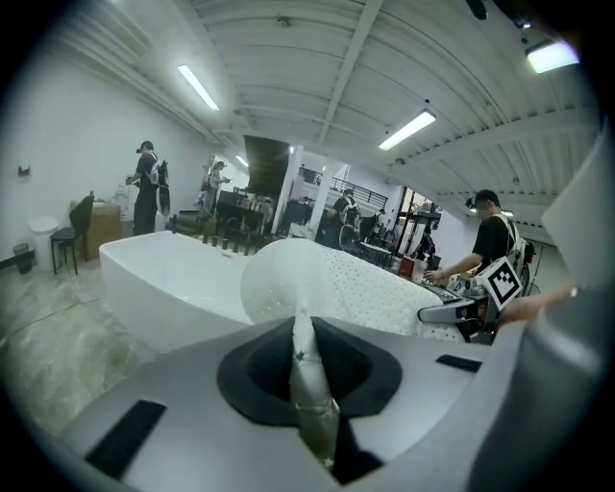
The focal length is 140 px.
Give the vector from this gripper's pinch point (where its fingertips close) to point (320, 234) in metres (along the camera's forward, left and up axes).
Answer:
(2.967, -0.343, 0.304)

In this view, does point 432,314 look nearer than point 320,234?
Yes

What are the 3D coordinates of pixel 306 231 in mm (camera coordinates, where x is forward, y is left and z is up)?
(2772, -37, 300)

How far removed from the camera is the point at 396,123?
1723 millimetres

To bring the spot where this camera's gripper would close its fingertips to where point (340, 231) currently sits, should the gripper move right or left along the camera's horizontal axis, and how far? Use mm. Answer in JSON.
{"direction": "right", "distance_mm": 663}

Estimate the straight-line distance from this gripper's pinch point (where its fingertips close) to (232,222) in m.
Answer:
3.445

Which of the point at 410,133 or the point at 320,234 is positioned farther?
the point at 320,234

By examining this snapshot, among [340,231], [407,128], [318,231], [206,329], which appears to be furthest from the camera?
[318,231]

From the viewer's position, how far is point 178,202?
9.764ft

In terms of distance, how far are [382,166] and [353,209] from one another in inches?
73.69

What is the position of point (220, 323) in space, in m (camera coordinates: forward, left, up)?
(0.427, 0.289, -0.266)

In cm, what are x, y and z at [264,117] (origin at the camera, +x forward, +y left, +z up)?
(247.4, 85.3, 280.7)

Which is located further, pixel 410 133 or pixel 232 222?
pixel 232 222

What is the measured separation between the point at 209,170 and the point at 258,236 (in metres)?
2.880

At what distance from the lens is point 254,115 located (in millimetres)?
2419

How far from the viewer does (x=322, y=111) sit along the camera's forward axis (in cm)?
207.6

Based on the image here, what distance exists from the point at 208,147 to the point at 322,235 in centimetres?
410.0

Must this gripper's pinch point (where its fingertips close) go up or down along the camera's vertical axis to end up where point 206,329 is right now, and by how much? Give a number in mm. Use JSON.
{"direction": "down", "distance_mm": 255}

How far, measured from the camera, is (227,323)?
42.8 cm

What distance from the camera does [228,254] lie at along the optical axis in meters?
1.064

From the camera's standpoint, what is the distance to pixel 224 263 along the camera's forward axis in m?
0.926

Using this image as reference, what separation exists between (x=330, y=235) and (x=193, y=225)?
3.119 meters

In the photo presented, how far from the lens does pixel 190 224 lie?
2904mm

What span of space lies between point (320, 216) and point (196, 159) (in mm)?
3674

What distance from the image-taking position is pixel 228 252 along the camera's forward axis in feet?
3.600

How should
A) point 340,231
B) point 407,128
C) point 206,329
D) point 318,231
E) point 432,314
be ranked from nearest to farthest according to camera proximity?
point 432,314, point 206,329, point 407,128, point 340,231, point 318,231

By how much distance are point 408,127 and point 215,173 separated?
3889 mm
